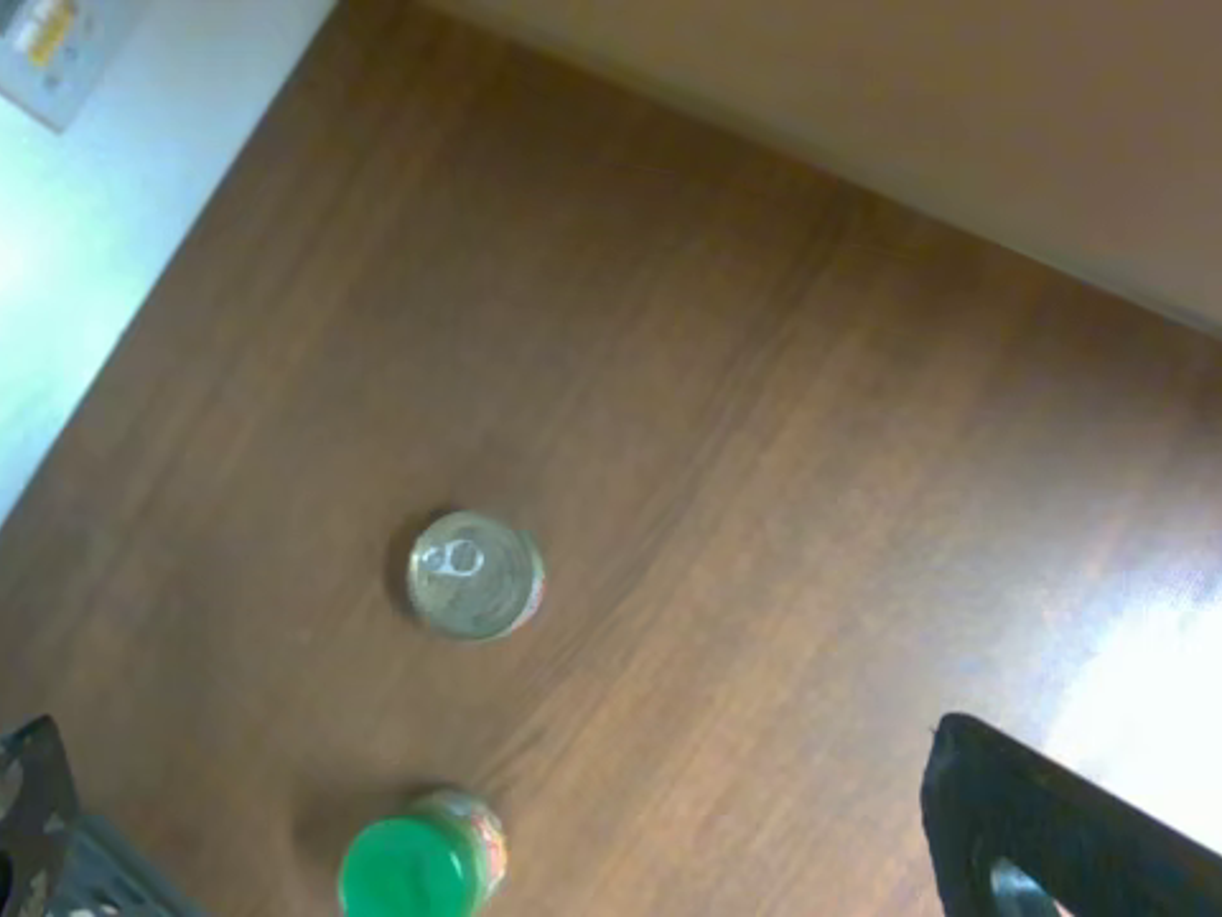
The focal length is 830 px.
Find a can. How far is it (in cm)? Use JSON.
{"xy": [474, 576], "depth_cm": 47.7}
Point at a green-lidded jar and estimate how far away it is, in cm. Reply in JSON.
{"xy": [423, 864], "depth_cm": 40.2}
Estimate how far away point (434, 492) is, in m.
0.528
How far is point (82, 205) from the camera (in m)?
0.537
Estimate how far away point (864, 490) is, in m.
0.461
